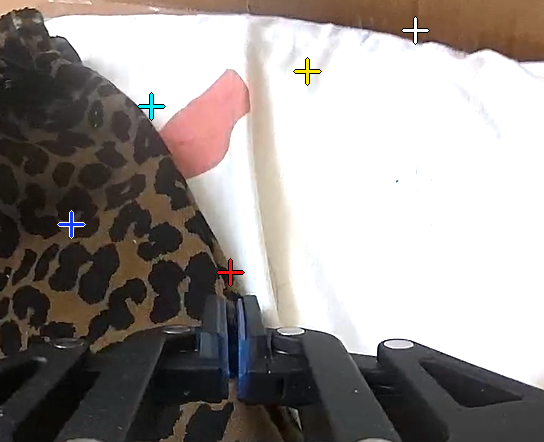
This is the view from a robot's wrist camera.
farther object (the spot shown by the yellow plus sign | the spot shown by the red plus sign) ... The spot shown by the yellow plus sign.
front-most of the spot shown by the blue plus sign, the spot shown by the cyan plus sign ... The spot shown by the blue plus sign.
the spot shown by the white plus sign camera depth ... 0.27 m.
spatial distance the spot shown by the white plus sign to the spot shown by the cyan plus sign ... 0.16 m.
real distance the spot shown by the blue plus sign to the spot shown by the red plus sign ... 0.07 m.
